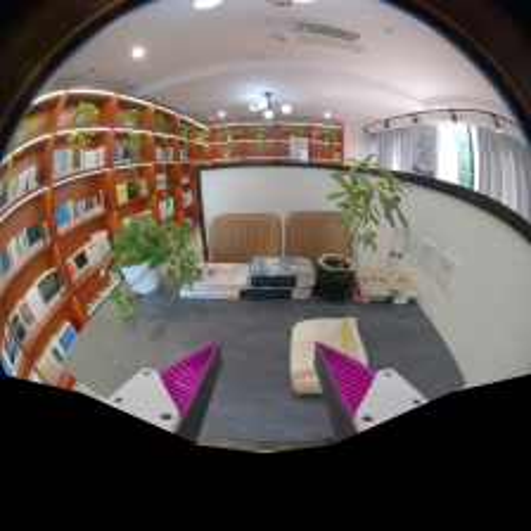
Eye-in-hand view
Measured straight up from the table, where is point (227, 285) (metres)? 0.046 m
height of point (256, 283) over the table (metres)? 0.060 m
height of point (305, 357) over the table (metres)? 0.038 m
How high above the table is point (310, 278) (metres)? 0.070 m
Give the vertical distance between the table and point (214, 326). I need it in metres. 0.000 m
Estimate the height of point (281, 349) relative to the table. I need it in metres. 0.000 m
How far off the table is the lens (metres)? 0.408 m
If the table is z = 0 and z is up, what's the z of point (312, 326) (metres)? 0.051 m
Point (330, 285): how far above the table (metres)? 0.060 m
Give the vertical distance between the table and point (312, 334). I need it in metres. 0.046 m
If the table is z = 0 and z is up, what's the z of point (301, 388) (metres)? 0.024 m
